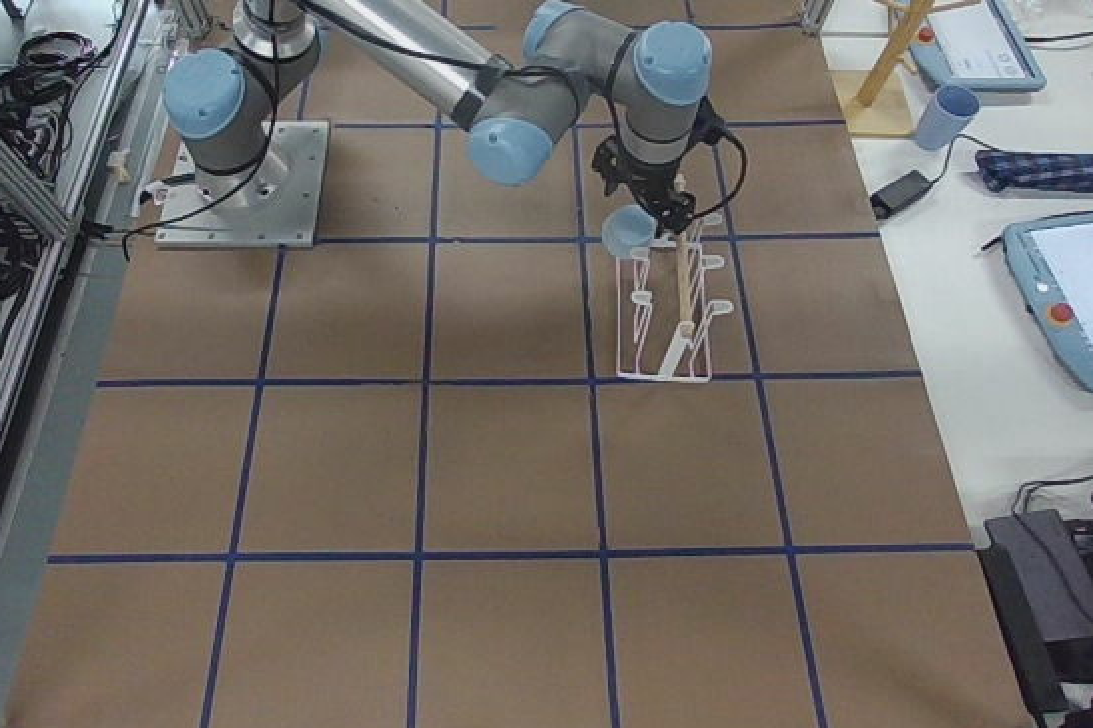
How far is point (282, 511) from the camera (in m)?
0.974
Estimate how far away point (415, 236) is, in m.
1.184
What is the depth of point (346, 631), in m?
0.904
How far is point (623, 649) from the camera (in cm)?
89.0
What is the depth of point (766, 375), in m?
1.061
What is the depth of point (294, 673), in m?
0.880
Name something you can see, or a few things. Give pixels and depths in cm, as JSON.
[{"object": "black power adapter", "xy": [916, 182], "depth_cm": 130.3}, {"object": "blue cup on desk", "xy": [950, 108], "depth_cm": 129.6}, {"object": "wooden cup tree stand", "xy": [886, 102], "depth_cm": 140.0}, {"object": "blue plaid pencil case", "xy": [1006, 172], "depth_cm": 130.2}]
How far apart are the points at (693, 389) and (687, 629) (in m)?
0.313
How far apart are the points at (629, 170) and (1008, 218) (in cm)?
83.8
